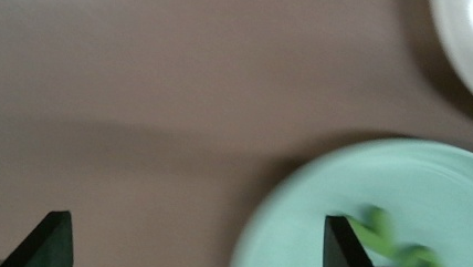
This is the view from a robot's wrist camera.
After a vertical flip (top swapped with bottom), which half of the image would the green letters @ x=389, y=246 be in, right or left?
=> right
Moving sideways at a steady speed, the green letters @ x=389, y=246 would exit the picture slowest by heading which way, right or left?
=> left
